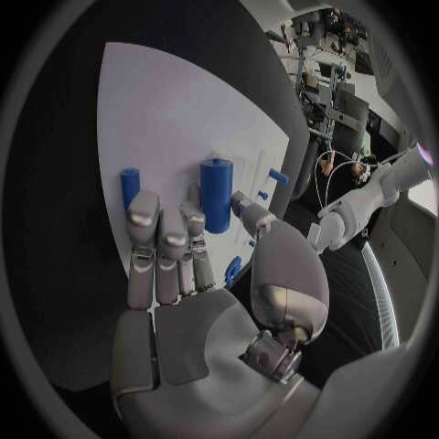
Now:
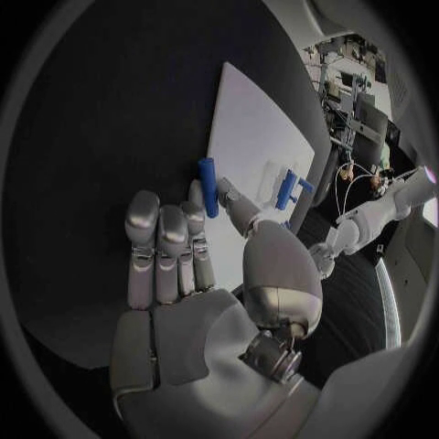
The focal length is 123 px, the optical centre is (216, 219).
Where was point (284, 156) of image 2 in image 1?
[243, 144]
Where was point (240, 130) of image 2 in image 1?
[156, 116]
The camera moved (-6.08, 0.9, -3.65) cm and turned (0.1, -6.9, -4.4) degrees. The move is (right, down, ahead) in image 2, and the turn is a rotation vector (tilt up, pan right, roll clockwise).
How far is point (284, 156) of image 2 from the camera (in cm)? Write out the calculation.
In image 1: (243, 144)
Lens distortion: too large to triangulate
Estimated depth ≈ 19.8 cm
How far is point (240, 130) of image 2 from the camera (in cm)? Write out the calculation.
In image 1: (156, 116)
Lens distortion: too large to triangulate
Estimated depth ≈ 12.2 cm
